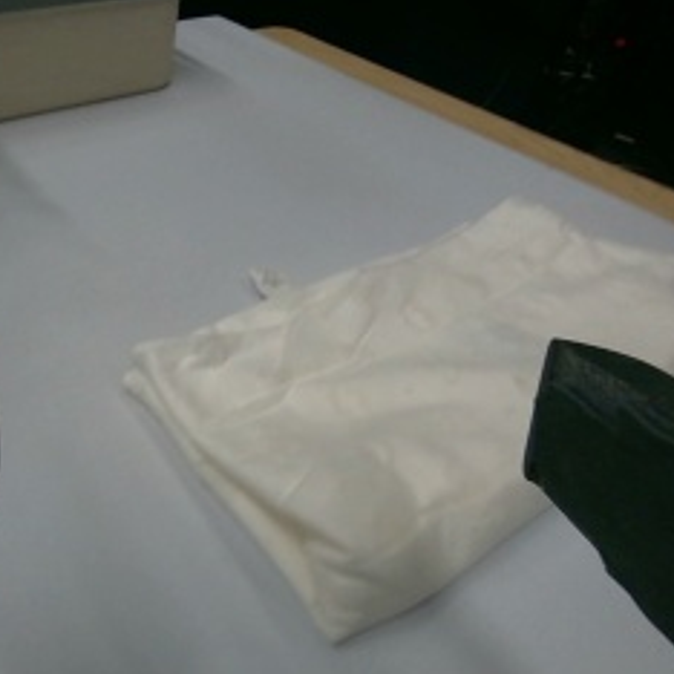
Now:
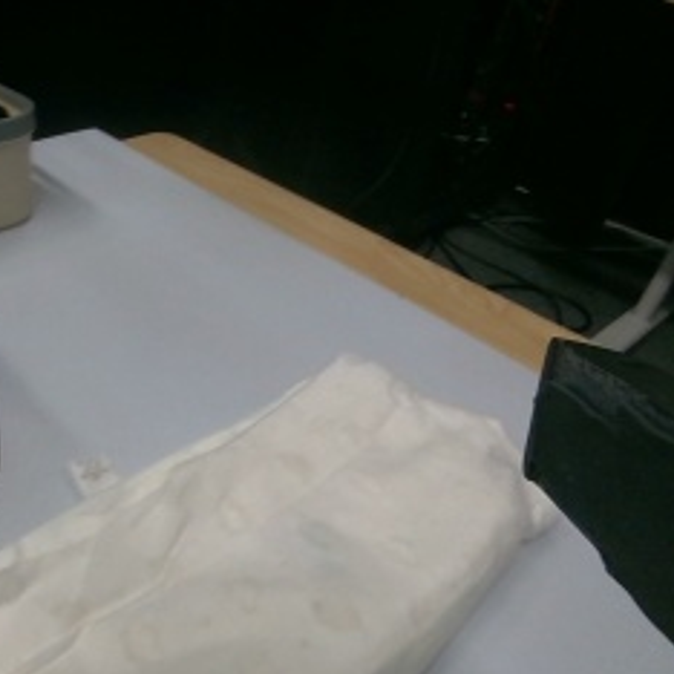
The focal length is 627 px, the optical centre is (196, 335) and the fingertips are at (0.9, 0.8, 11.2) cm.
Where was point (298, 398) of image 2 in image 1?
[468, 233]
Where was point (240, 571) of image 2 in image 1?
[434, 356]
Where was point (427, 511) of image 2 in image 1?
[616, 321]
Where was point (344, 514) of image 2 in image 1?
[530, 320]
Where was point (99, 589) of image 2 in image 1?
[298, 362]
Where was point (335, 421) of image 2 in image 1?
[508, 252]
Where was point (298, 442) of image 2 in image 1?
[472, 266]
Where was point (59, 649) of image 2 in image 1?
[270, 401]
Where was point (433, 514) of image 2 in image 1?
[623, 323]
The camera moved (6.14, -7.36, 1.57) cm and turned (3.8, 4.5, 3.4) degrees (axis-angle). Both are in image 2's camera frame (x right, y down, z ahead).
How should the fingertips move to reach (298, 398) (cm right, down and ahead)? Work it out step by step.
Same point in image 1: (468, 233)
Lens distortion: small
Corrected for the turn = (468, 233) rotated by (-3.8, -4.5, -3.4) degrees = (404, 264)
Disparity in y = 264 - 398 = -134 px
Pixels from centre = 264 - 335 = -71 px
Depth = (focal length * move down - pixels from centre * move ahead) / disparity = (627 * (-7.36) - (-71) * 1.57) / (-134) = (-4614.72 - (-111.47)) / (-134) = -4503.25 / (-134) = 33.6 cm
Right of the camera = (x - centre x) * depth / focal length = (298 - 196) * 33.6 / 627 = 5.5 cm
Down from the camera = (y - centre y) * depth / focal length = (398 - 335) * 33.6 / 627 = 3.4 cm
Offset = (right, down, depth) - fingertips = (5.5, 3.4, 33.6) - (0.9, 0.8, 11.2) = (4.6, 2.6, 22.4) cm
Would the fingertips close on that exact spot? no
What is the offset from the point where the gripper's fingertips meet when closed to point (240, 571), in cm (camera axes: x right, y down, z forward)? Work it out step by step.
Same point in image 1: (434, 356)
Lens distortion: small
Corrected for the turn = (434, 356) rotated by (-3.8, -4.5, -3.4) degrees = (382, 384)
Disparity in y = 384 - 571 = -187 px
Pixels from centre = 384 - 335 = 49 px
Depth = (focal length * move down - pixels from centre * move ahead) / disparity = (627 * (-7.36) - 49 * 1.57) / (-187) = (-4614.72 - 76.93) / (-187) = -4691.65 / (-187) = 25.1 cm
Right of the camera = (x - centre x) * depth / focal length = (240 - 196) * 25.1 / 627 = 1.8 cm
Down from the camera = (y - centre y) * depth / focal length = (571 - 335) * 25.1 / 627 = 9.4 cm
Offset = (right, down, depth) - fingertips = (1.8, 9.4, 25.1) - (0.9, 0.8, 11.2) = (0.9, 8.6, 13.9) cm
Would the fingertips close on that exact spot? no
